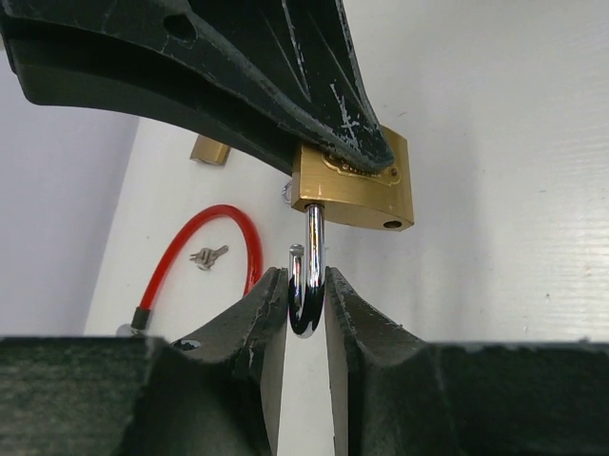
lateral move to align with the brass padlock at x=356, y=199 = Right by 0.7 in
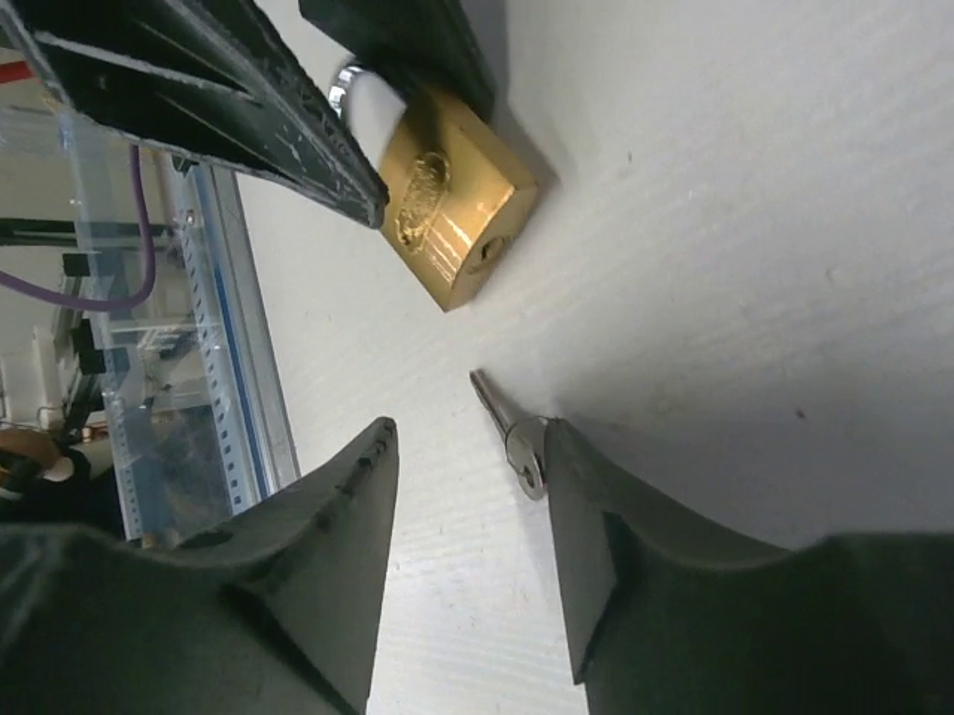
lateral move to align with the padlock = Left by 0.1 in
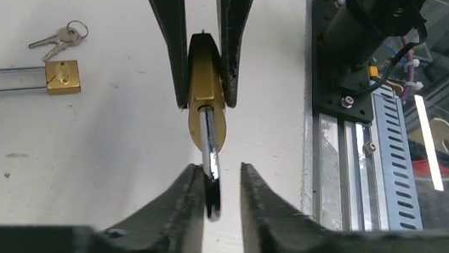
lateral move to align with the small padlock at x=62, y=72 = Left by 5.4 in
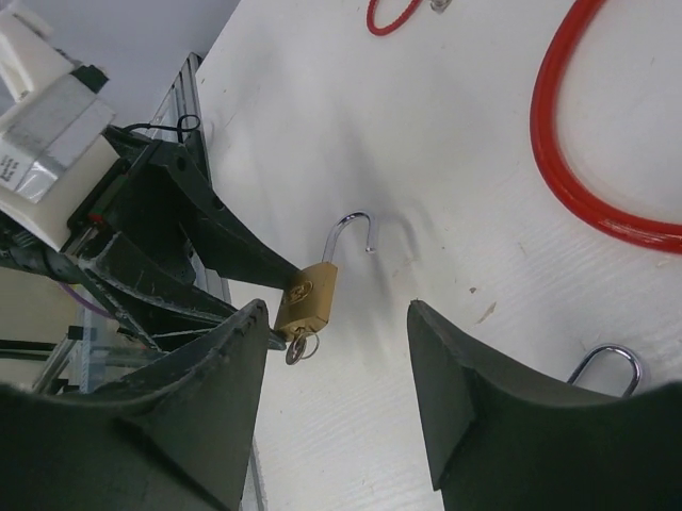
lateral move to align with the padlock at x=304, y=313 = Left by 0.8 in
